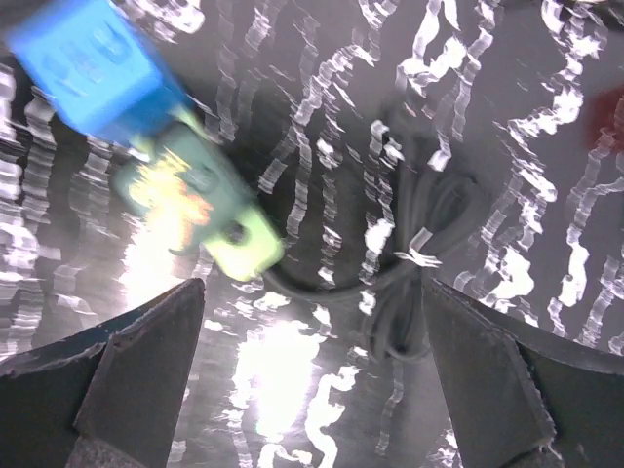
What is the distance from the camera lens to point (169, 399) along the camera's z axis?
115 mm

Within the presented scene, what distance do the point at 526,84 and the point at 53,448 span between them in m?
0.37

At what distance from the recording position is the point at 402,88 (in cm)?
31.1

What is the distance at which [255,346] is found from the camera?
32.2 centimetres

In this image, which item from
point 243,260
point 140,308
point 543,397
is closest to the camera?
point 543,397

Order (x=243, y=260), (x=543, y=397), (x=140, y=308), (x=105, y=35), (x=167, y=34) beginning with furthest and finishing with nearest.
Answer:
(x=167, y=34)
(x=243, y=260)
(x=105, y=35)
(x=140, y=308)
(x=543, y=397)

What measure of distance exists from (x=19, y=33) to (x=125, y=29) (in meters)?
0.09

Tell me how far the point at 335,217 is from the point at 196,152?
134 mm

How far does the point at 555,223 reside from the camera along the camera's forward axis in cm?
32.5

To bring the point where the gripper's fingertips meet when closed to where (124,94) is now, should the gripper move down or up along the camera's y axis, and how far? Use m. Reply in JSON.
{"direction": "up", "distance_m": 0.101}

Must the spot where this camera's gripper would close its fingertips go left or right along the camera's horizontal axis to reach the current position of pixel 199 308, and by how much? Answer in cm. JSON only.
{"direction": "left", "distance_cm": 4.2}

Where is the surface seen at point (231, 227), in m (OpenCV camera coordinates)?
(-0.060, -0.007, 0.270)

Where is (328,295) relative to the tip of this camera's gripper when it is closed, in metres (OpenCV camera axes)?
(0.012, 0.029, 0.172)

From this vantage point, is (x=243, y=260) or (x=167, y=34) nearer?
(x=243, y=260)

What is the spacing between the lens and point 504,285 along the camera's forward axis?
327 mm

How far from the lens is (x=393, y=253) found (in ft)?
1.05

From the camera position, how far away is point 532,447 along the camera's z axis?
2.93 inches

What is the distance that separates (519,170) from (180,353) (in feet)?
1.01

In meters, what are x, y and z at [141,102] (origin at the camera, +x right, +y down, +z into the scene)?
(-0.103, -0.080, 0.224)

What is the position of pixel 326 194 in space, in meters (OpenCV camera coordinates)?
(0.008, -0.036, 0.315)

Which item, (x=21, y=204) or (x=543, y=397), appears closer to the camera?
(x=543, y=397)

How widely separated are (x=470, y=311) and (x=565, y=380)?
0.04m

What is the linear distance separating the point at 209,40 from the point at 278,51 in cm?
5.6

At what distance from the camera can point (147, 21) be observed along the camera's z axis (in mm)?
300

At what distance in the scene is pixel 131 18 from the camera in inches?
11.76

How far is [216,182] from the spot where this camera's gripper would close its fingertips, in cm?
10.4

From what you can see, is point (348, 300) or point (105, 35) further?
point (348, 300)
